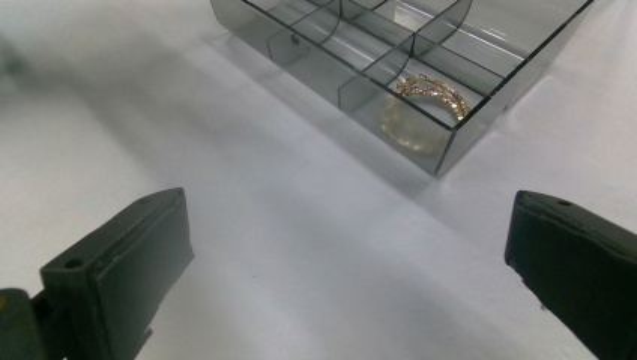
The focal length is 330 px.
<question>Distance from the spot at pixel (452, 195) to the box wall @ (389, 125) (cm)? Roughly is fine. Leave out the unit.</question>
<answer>5</answer>
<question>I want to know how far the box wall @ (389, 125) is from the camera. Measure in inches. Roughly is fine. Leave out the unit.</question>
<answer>6</answer>
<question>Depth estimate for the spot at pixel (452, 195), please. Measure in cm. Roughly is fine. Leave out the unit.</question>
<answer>15</answer>
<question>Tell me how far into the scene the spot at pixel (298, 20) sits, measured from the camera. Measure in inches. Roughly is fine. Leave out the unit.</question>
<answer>9</answer>
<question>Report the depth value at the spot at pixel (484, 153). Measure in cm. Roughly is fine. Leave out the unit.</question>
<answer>16</answer>
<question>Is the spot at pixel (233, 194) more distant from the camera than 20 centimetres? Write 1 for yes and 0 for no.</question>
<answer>0</answer>
